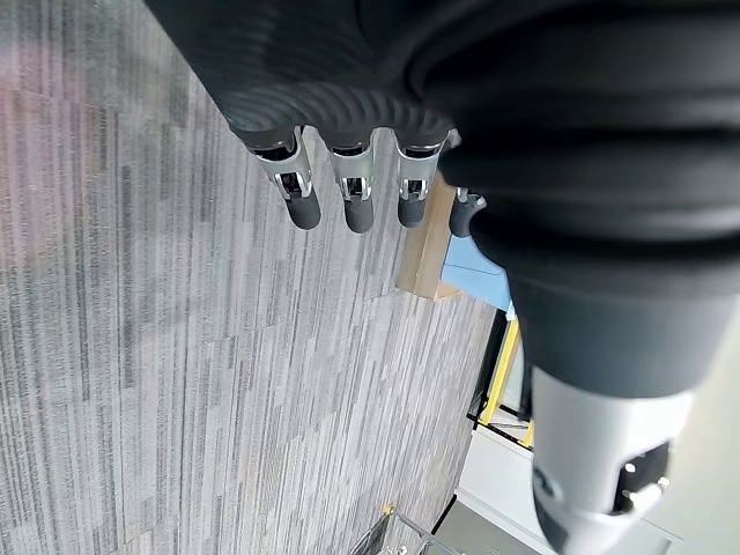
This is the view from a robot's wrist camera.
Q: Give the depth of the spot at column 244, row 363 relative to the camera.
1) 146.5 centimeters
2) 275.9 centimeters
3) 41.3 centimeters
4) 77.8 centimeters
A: 4
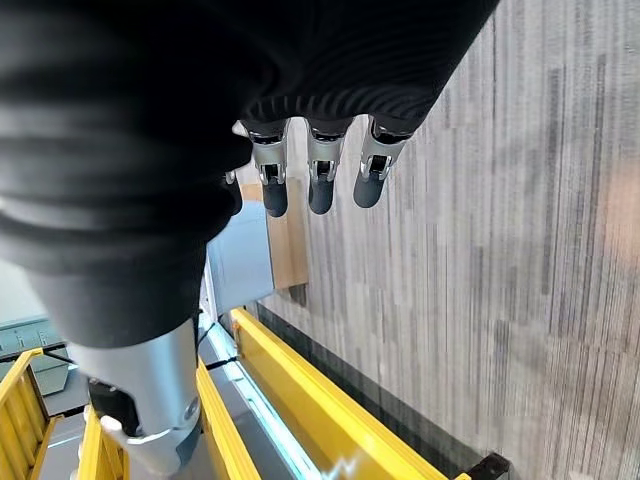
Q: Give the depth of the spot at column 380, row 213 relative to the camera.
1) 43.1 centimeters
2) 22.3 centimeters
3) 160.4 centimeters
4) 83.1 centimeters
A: 4
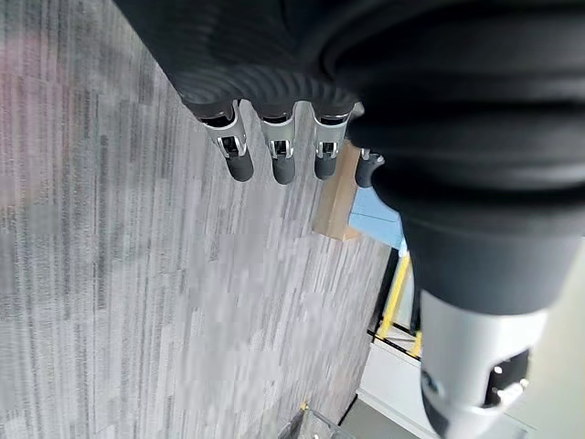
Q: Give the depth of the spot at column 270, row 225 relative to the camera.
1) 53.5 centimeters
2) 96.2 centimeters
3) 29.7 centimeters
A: 2
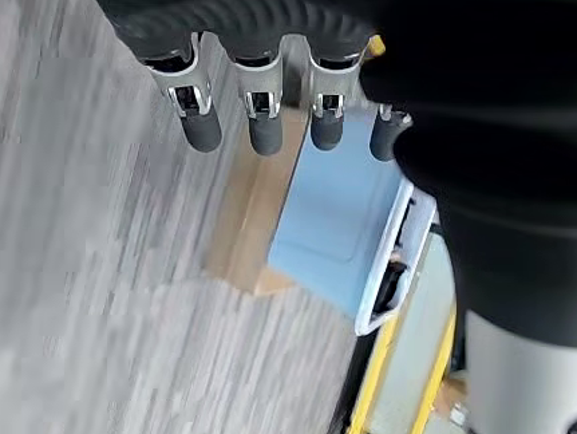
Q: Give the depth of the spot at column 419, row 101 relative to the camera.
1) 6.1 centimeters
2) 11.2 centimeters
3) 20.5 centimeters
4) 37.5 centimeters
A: 1
